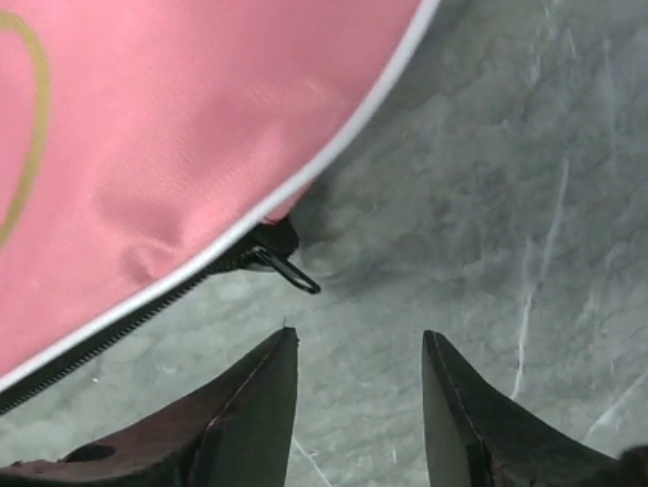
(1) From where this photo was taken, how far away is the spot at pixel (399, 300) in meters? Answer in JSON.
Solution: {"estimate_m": 0.165}
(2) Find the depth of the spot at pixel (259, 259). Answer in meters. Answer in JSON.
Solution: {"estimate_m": 0.153}
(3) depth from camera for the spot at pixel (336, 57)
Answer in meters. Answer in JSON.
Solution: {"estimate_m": 0.112}
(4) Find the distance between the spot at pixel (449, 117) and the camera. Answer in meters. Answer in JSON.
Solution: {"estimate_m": 0.142}
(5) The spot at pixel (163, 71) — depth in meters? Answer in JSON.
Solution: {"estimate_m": 0.114}
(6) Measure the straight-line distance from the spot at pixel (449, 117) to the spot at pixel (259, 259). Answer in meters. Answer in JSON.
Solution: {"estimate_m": 0.058}
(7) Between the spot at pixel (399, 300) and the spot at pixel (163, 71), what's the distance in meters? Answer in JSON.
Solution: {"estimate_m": 0.085}
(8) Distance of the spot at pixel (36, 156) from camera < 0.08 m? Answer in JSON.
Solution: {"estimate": false}
